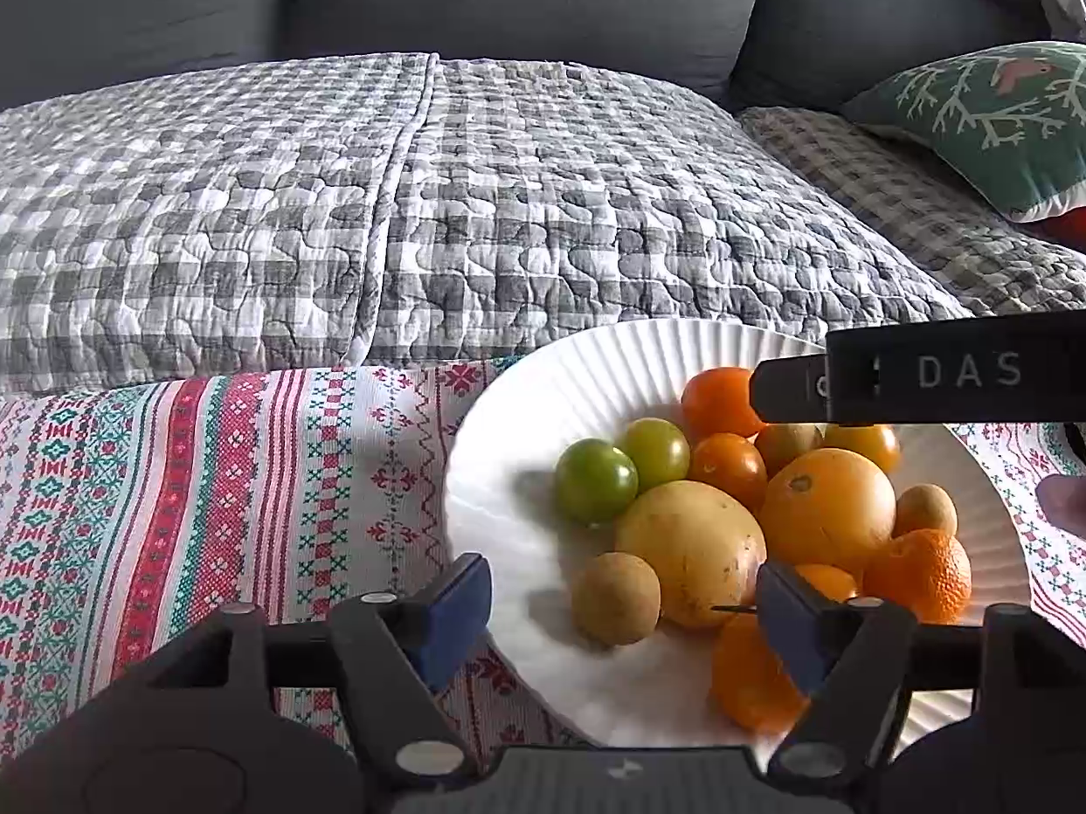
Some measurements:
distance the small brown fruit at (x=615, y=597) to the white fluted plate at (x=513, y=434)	8 cm
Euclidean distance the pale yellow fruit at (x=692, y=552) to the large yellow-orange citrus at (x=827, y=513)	5 cm
